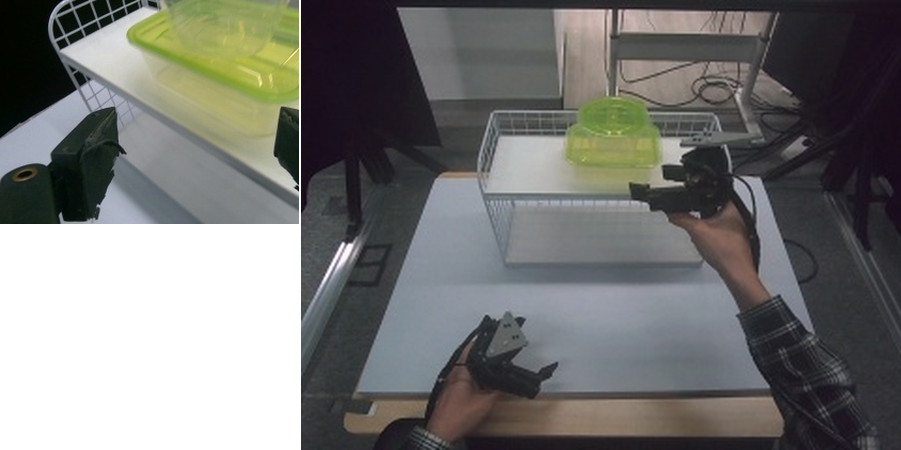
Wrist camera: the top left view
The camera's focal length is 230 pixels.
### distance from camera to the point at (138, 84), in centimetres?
Around 22.8 centimetres

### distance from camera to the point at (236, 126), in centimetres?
Around 16.7 centimetres

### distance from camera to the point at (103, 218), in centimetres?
Around 35.5 centimetres

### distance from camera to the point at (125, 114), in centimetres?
Around 49.2 centimetres

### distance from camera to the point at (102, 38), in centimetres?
Around 31.1 centimetres

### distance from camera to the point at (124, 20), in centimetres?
Around 34.0 centimetres

